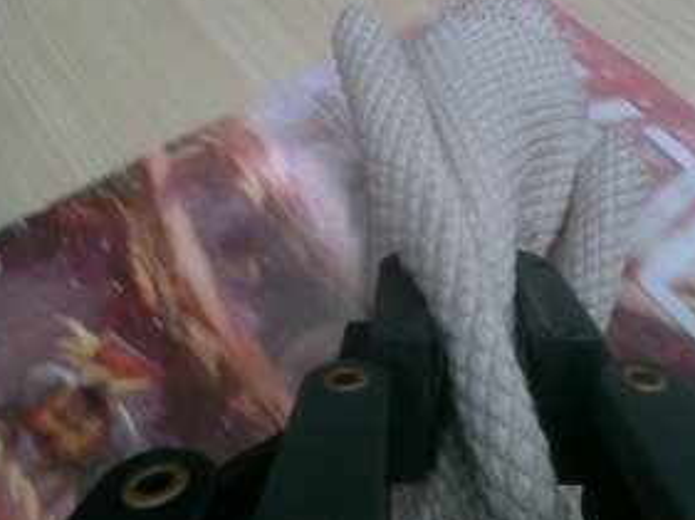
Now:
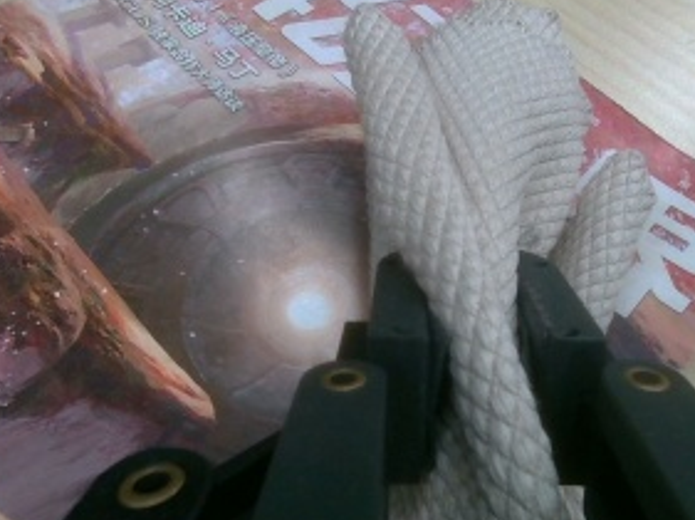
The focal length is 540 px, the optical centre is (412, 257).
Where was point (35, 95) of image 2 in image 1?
[258, 226]
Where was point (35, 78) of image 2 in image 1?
[257, 206]
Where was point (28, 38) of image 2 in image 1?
[248, 158]
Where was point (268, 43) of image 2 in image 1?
hidden
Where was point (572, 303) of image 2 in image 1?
on the gripper
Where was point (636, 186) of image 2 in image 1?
moved
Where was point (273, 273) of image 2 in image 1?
hidden
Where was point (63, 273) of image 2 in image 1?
hidden
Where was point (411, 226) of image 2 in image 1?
moved
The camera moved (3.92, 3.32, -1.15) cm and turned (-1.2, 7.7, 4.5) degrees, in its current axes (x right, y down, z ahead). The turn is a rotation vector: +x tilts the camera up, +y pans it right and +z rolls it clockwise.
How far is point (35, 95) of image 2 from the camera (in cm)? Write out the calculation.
Same point in image 1: (258, 226)
Lens distortion: small
Without the rotation = (258, 226) rotated by (1.2, -7.7, -4.5) degrees = (173, 229)
Parallax in x = 173 − 35 = 138 px
Pixels from centre = 173 − 412 = -239 px
Depth = (focal length × move right − pixels from centre × move ahead) ÷ parallax = (540 × 3.92 − (-239) × (-1.15)) ÷ 138 = (2116.8 − 274.85) ÷ 138 = 1841.95 ÷ 138 = 13.3 cm
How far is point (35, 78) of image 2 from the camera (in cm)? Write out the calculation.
Same point in image 1: (257, 206)
Lens distortion: small
Without the rotation = (257, 206) rotated by (1.2, -7.7, -4.5) degrees = (170, 208)
Parallax in x = 170 − 35 = 135 px
Pixels from centre = 170 − 412 = -242 px
Depth = (focal length × move right − pixels from centre × move ahead) ÷ parallax = (540 × 3.92 − (-242) × (-1.15)) ÷ 135 = (2116.8 − 278.3) ÷ 135 = 1838.5 ÷ 135 = 13.6 cm
